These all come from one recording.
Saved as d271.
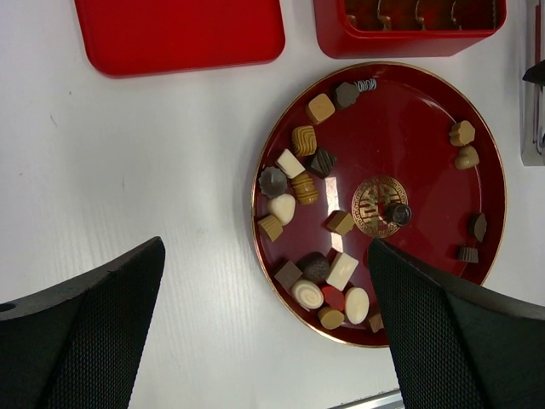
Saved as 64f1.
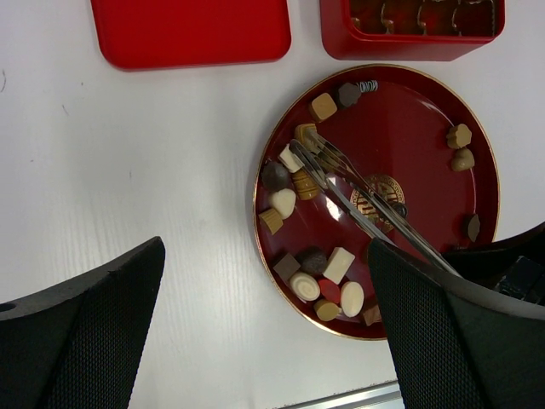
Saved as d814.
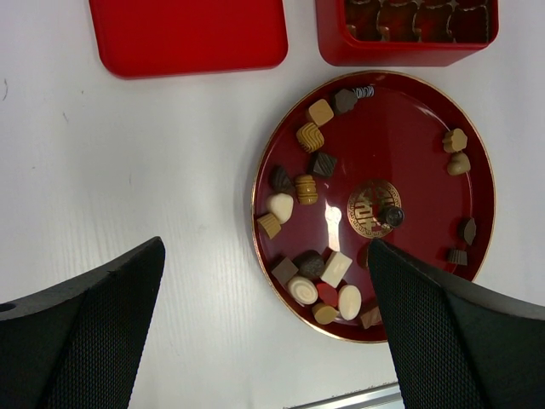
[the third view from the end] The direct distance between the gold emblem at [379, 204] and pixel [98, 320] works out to 32.7cm.
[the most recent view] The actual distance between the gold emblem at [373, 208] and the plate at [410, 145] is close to 8.8cm.
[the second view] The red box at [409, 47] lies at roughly 34.3cm from the camera.
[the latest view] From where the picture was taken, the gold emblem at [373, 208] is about 38.8cm away.
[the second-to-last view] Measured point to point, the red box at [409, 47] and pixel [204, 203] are 26.6cm apart.
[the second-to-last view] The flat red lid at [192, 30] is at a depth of 32.7cm.
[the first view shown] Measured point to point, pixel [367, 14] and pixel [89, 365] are 37.7cm apart.
